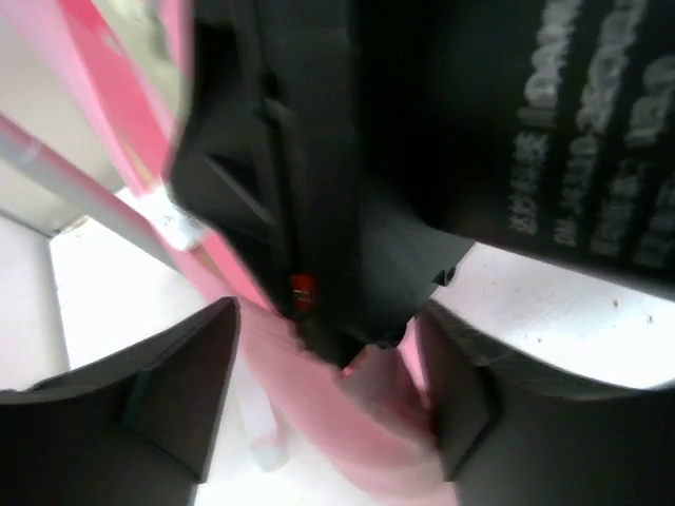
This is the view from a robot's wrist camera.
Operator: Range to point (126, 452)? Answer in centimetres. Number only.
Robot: 6.7
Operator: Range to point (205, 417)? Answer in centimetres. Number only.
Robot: 10.4
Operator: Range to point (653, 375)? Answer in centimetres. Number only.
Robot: 32.0
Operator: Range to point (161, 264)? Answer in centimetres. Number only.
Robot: 51.0
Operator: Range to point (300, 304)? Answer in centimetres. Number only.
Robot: 7.3
